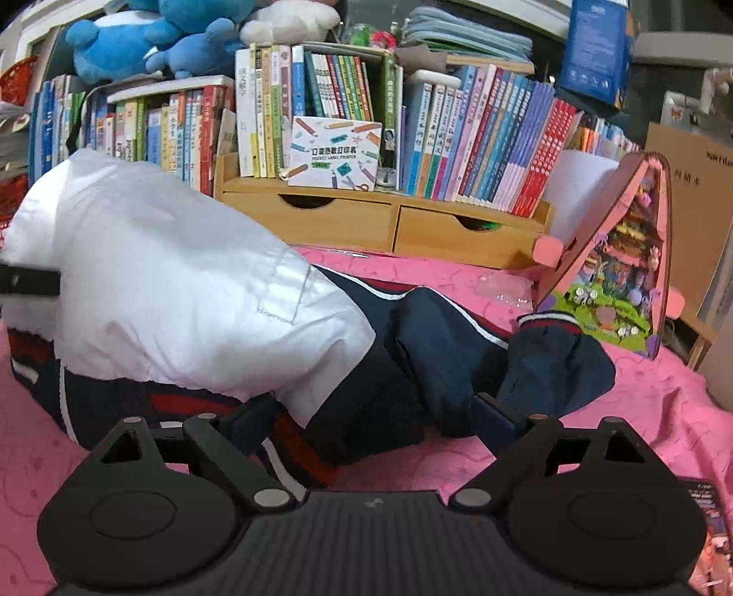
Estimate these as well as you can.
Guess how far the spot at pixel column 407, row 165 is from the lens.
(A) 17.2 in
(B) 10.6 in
A
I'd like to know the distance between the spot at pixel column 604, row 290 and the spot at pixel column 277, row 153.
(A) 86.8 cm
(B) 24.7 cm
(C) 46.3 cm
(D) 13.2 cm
C
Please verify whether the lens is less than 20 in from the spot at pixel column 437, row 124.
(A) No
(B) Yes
B
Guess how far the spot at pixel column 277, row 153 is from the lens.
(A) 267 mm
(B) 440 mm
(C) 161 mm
B
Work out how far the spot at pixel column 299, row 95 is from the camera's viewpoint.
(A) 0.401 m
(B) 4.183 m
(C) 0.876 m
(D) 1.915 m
A
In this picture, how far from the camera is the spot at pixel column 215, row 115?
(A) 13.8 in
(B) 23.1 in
A
